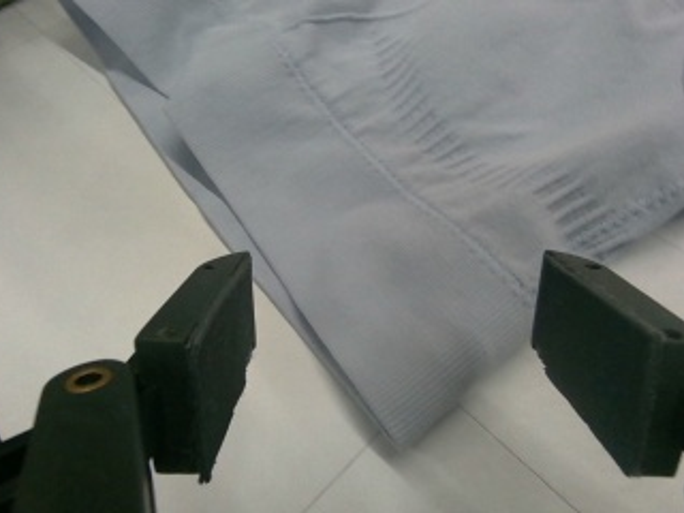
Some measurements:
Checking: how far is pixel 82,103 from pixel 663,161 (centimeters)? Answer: about 26.7 cm
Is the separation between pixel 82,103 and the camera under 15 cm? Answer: no
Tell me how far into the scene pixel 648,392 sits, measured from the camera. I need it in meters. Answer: about 0.064 m
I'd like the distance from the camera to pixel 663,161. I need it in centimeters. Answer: about 17.0 cm
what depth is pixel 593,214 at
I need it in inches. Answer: about 6.6 in
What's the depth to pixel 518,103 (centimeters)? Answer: about 19.9 cm
